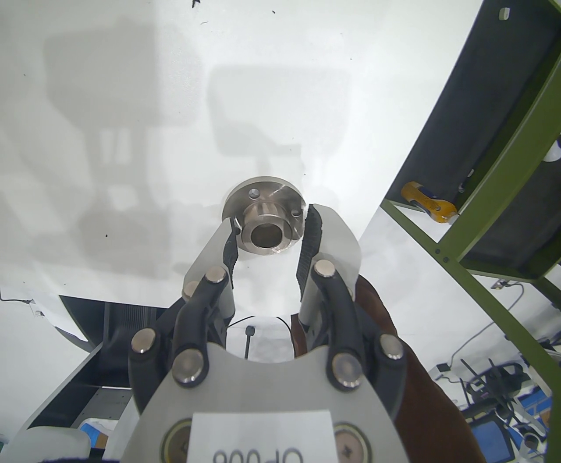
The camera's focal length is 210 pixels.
Measured point to point, the metal flanged hub located at (268, 233) and the point at (171, 166) are 6.8 centimetres apart.
When the point at (475, 362) and the point at (171, 166) are compared by distance to the camera, the closer is the point at (171, 166).
The distance between the camera and the metal flanged hub located at (268, 233) comes out to 11.5 centimetres.
